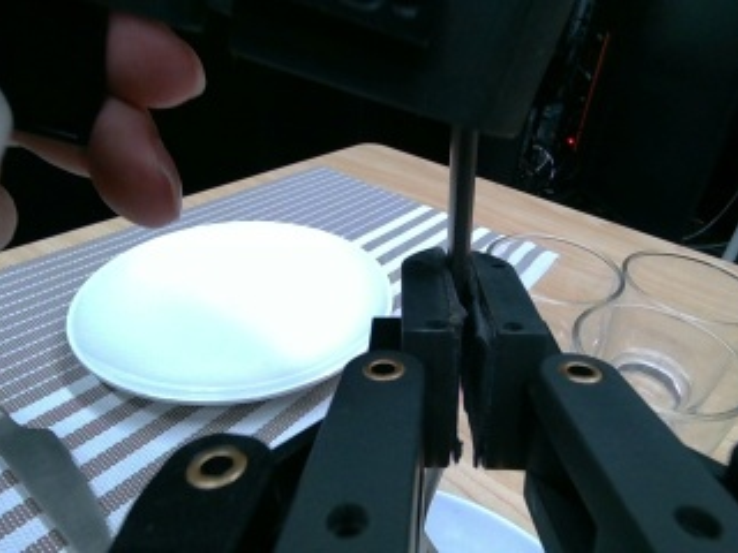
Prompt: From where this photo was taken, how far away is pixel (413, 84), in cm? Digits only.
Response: 6.5

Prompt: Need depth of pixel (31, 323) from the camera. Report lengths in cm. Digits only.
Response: 33.4

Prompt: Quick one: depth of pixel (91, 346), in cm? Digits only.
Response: 29.3

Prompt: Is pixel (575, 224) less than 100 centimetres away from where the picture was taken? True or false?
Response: True

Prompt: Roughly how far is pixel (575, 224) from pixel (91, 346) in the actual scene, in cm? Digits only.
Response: 42.9

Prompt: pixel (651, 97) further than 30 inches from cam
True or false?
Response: True

